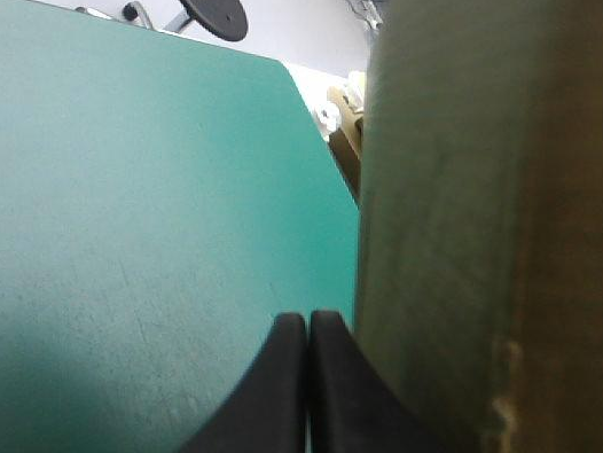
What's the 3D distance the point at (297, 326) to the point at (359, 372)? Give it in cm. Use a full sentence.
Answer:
A straight line from the point at (297, 326) to the point at (359, 372) would be 2.1cm long.
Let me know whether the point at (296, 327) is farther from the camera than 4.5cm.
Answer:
yes
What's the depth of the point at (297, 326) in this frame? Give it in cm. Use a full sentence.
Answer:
From the lens, the point at (297, 326) is about 11.0cm away.
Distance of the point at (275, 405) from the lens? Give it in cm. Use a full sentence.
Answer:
The point at (275, 405) appears at a camera distance of 8.2cm.
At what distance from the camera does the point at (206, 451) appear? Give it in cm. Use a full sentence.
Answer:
The distance between the lens and the point at (206, 451) is 7.1cm.
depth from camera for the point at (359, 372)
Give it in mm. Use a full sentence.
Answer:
Relative to the camera, the point at (359, 372) sits at a depth of 91mm.
